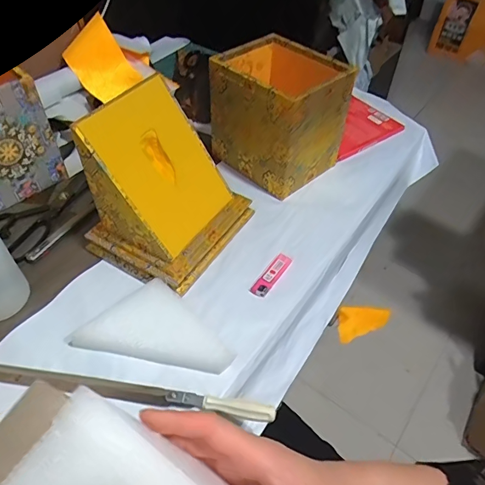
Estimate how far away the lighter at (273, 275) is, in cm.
57.9
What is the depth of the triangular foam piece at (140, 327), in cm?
51.4
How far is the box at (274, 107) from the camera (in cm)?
70.7
